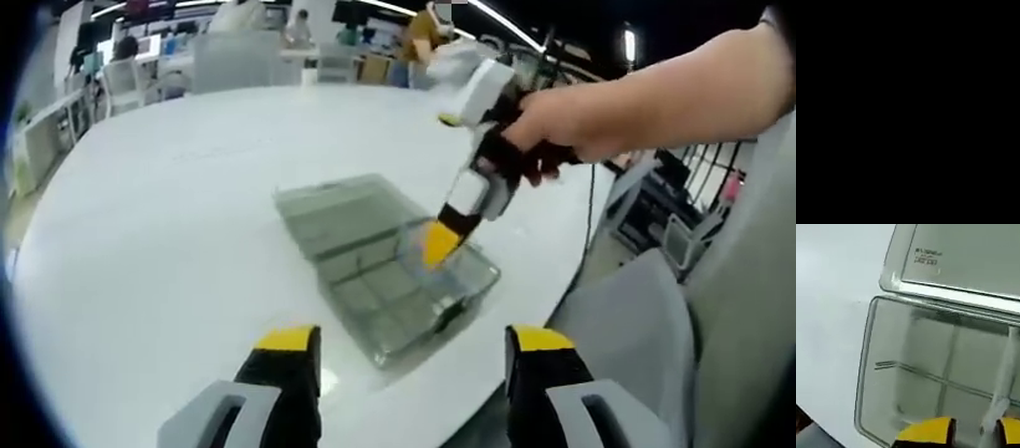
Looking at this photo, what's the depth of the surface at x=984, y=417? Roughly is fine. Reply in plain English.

By my estimate, the surface at x=984, y=417 is 17 cm from the camera.

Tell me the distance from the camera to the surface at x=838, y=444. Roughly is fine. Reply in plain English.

The camera sees the surface at x=838, y=444 at a depth of 30 cm.

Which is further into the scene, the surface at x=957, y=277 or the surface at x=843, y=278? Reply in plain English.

In terms of distance to the camera, between the surface at x=957, y=277 and the surface at x=843, y=278 the larger belongs to the surface at x=843, y=278.

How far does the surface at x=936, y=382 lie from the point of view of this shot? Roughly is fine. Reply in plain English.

The z-distance from the camera to the surface at x=936, y=382 is 19 cm.

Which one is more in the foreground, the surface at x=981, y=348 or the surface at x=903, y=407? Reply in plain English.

Of the two, the surface at x=981, y=348 and the surface at x=903, y=407, the one nearest the camera is the surface at x=981, y=348.

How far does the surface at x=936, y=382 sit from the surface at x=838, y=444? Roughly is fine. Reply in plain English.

Straight-line distance, the surface at x=838, y=444 to the surface at x=936, y=382: 20 cm.

